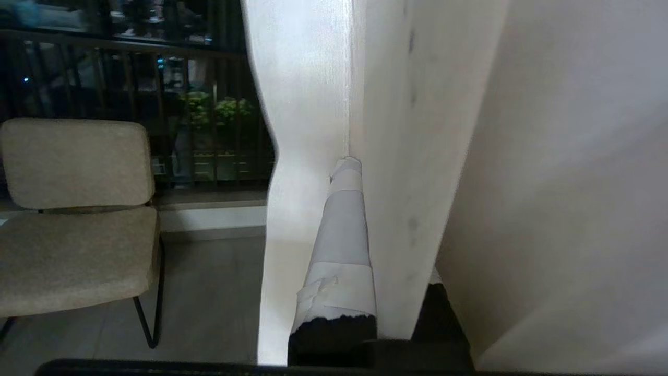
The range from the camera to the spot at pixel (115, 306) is 147 centimetres.
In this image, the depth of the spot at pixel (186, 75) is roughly 157 centimetres.
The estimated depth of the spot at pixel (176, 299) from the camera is 156 centimetres.
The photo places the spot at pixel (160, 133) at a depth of 166 centimetres.
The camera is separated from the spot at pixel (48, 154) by 133 centimetres.
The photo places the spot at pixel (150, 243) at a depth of 131 centimetres.
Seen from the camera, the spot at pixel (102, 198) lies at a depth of 146 centimetres.
